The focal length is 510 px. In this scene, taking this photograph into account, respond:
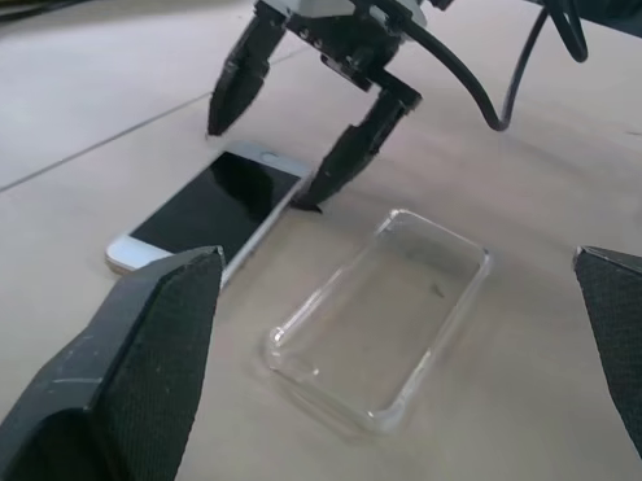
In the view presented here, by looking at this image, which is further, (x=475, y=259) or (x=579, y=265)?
(x=475, y=259)

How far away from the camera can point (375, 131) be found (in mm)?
252

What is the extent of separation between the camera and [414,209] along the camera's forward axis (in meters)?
0.289

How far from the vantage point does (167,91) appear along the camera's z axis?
34.0 cm

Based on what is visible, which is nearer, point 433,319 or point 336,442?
point 336,442

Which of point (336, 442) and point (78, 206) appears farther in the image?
point (78, 206)

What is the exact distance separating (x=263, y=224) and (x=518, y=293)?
13.1cm

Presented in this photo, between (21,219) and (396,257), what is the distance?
0.573 feet

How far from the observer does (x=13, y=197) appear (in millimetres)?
247

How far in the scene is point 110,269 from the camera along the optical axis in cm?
22.2

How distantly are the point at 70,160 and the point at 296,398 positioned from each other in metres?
0.178

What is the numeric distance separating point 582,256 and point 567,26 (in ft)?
0.672

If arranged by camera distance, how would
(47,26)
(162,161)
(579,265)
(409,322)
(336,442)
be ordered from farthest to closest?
(47,26), (162,161), (409,322), (336,442), (579,265)

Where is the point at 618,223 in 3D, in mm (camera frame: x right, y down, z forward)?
(182, -10, 302)

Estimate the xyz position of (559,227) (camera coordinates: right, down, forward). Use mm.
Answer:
(140, -8, 292)

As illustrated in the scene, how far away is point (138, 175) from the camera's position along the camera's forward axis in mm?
272

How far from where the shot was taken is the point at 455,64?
0.740 ft

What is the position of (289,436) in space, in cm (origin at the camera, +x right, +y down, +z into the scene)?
(-1.1, 6.9, 18.0)

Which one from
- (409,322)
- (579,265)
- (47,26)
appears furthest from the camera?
(47,26)

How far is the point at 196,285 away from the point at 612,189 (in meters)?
0.328

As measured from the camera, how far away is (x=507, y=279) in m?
0.254

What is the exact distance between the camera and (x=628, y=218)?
30.8 cm
